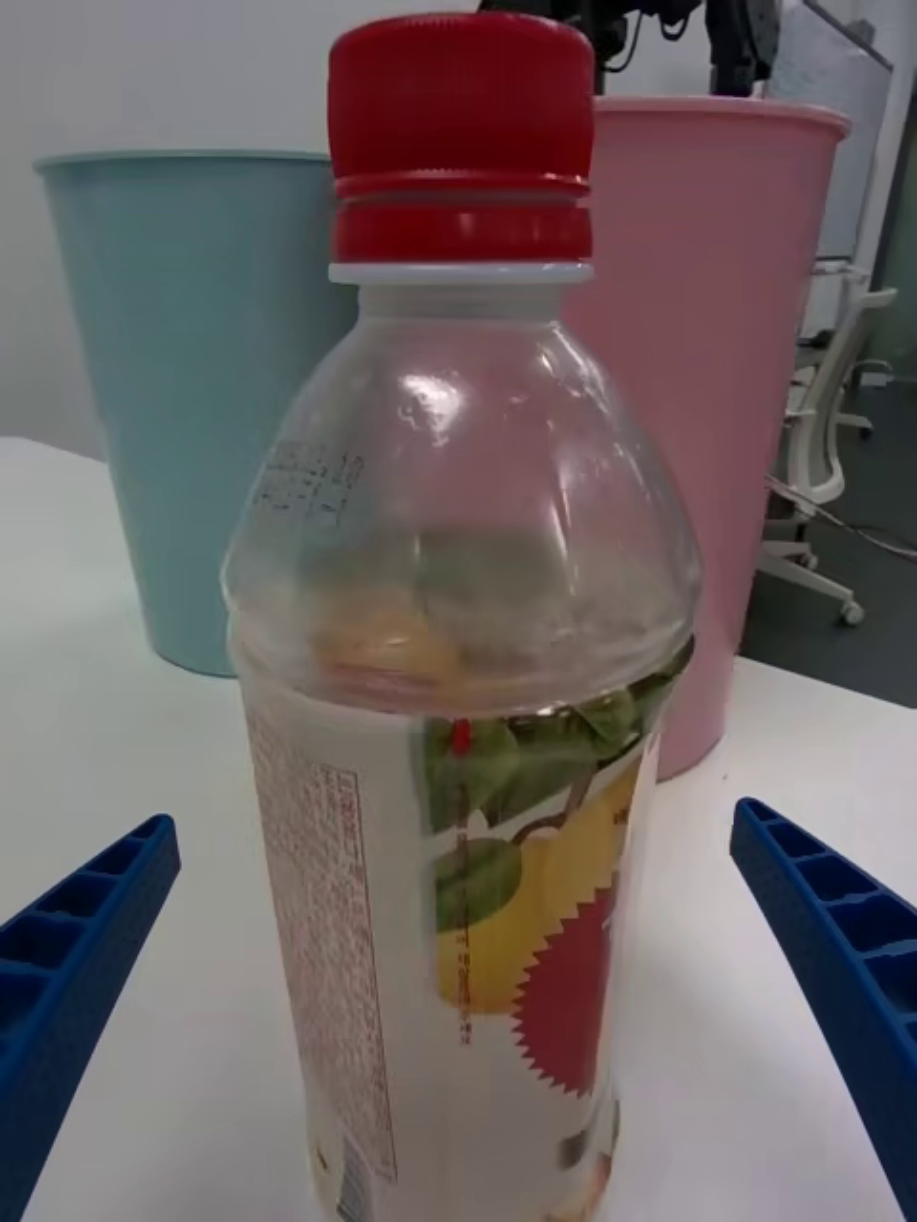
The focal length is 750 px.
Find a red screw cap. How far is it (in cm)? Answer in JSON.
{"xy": [461, 142], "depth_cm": 7.5}
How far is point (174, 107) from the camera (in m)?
1.39
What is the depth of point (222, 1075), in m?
0.19
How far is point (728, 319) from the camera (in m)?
0.21
